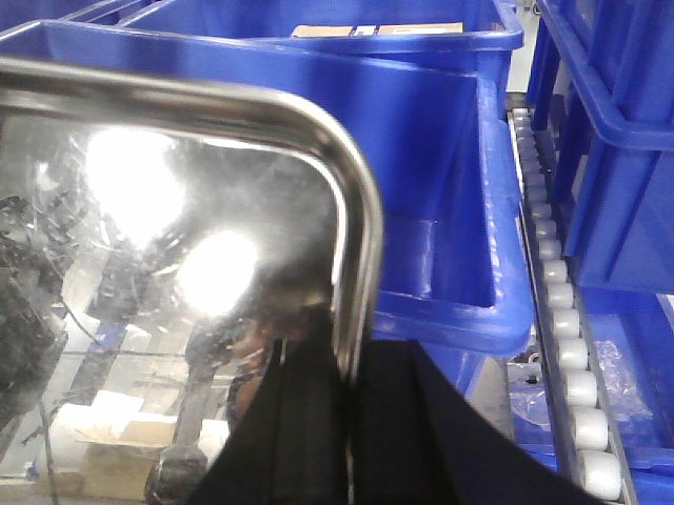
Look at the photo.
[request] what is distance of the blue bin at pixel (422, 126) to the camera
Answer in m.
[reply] Roughly 0.512 m from the viewpoint.
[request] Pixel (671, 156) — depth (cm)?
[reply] 37.3 cm from the camera.
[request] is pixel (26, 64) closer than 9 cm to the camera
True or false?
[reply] false
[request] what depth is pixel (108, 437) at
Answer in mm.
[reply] Depth: 165 mm.
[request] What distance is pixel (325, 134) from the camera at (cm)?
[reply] I'd estimate 13.6 cm.
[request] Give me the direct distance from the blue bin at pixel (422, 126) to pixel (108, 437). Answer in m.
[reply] About 0.417 m, straight-line.
